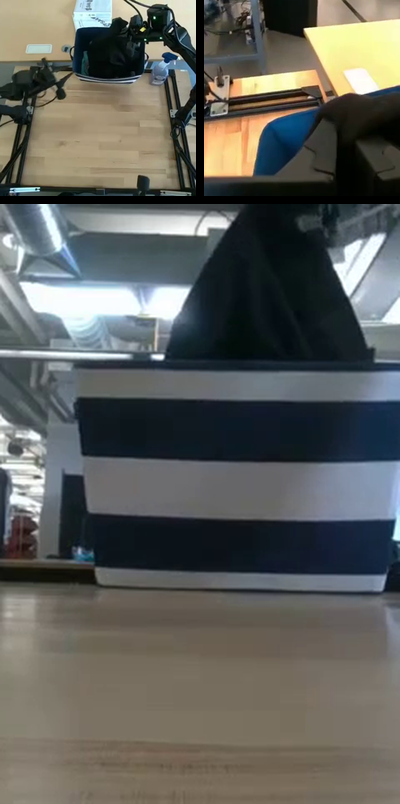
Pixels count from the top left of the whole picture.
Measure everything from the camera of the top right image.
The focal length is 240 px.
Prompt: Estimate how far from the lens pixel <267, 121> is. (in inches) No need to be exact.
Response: 29 inches.

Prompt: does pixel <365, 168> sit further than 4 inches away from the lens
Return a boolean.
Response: False

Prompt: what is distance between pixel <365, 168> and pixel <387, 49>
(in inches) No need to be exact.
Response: 41 inches.

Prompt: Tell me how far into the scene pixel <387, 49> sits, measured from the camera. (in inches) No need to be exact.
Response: 40 inches.

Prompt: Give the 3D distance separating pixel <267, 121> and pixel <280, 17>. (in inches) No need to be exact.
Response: 95 inches.

